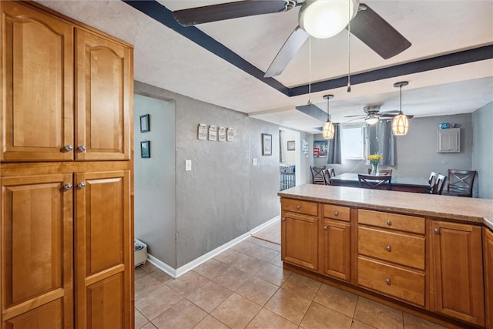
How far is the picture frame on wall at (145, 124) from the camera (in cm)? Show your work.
Edge pixels: (144, 114), (145, 132)
Actual size ≈ 23.2 cm
Size in pixels = sqrt((145 - 144)^2 + (132 - 114)^2) = 18 px
Focal length ≈ 200 px
Depth = focal length * actual size / size in pixels = 200 * 23.2 / 18 = 257.8 cm
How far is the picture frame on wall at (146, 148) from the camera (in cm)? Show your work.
Edge pixels: (145, 140), (146, 158)
Actual size ≈ 22.8 cm
Size in pixels = sqrt((146 - 145)^2 + (158 - 140)^2) = 18 px
Depth = focal length * actual size / size in pixels = 200 * 22.8 / 18 = 253.3 cm
